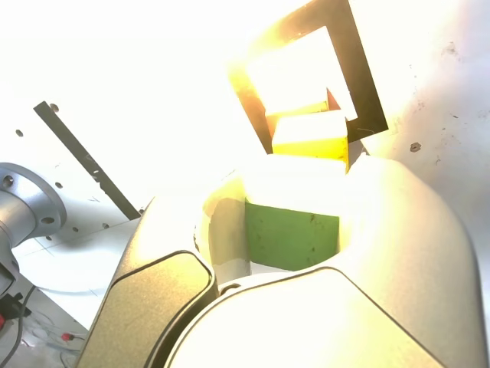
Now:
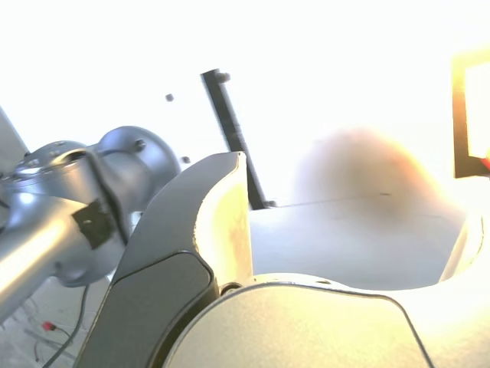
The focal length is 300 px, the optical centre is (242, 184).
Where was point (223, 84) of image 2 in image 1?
[56, 114]
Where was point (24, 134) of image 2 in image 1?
out of view
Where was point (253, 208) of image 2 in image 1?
[130, 218]
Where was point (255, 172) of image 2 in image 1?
[117, 187]
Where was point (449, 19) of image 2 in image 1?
[207, 25]
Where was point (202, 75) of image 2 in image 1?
[35, 109]
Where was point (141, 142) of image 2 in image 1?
[9, 177]
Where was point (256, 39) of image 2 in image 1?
[63, 70]
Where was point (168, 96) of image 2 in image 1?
[18, 132]
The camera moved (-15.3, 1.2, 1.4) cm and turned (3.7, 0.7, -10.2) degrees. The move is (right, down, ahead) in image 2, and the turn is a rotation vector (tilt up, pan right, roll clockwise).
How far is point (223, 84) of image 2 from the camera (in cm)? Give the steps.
Same point in image 1: (56, 114)
Lens distortion: small
With the camera's turn undone = (56, 114) rotated by (-3.7, -0.7, 10.2) degrees = (68, 102)
Shift in x = 68 − 223 = -155 px
Pixels from centre = 68 − 242 = -174 px
Depth = (focal length × move right − pixels from centre × move ahead) ÷ shift = (300 × (-15.3) − (-174) × 1.4) ÷ (-155) = (-4590 − (-243.6)) ÷ (-155) = -4346.4 ÷ (-155) = 28.0 cm
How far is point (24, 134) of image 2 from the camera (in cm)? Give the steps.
Same point in image 1: out of view, so can't triangulate
Depth by eye ≈ 38.1 cm
